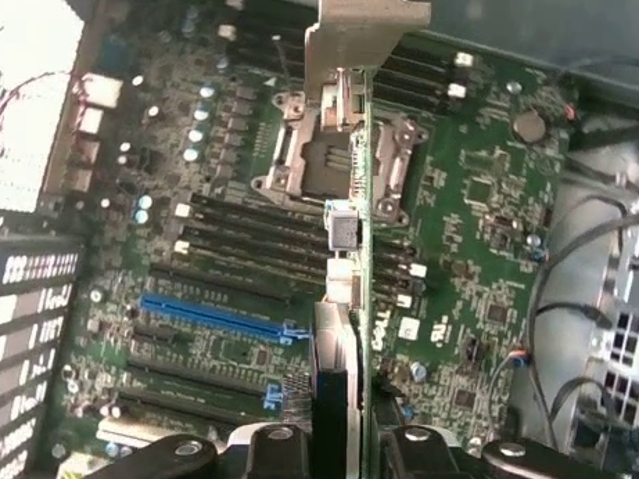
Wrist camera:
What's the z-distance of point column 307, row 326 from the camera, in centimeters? 34.7 cm
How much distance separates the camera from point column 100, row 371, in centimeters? 34.3 cm
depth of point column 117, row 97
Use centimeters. 31.4 cm
